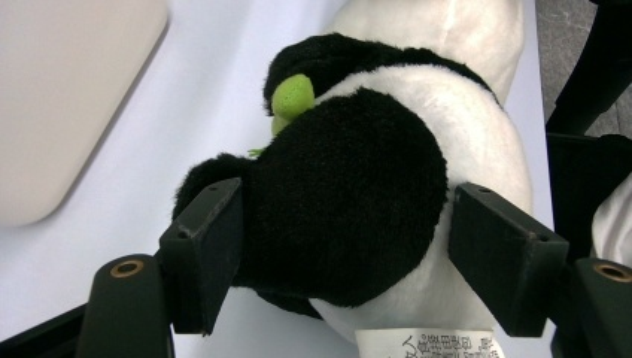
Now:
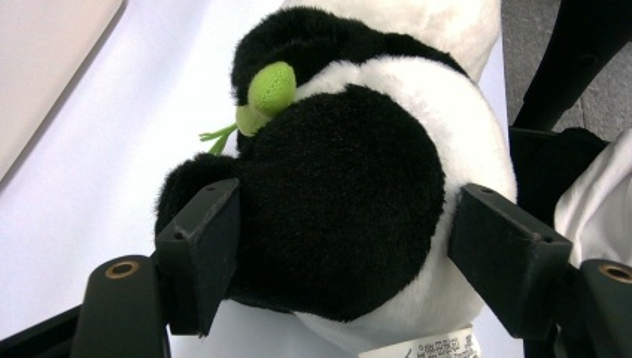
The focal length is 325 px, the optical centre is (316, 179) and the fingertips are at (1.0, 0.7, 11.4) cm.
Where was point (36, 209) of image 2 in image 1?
[93, 221]
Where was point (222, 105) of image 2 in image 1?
[261, 119]
